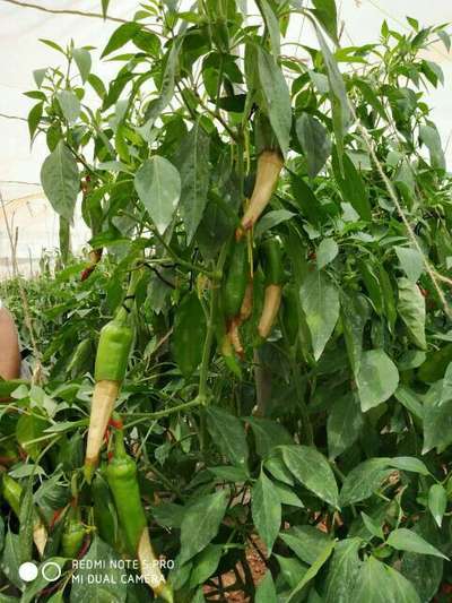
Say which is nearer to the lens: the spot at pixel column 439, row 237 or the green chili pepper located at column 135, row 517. The green chili pepper located at column 135, row 517
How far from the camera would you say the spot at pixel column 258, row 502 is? 1022 millimetres
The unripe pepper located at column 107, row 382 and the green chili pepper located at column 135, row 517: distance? 132 millimetres
